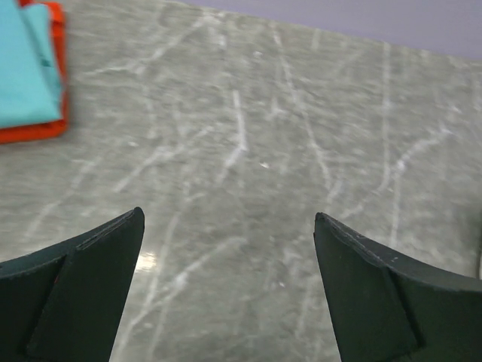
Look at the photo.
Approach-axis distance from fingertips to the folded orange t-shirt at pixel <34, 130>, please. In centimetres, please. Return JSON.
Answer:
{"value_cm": 17.5}
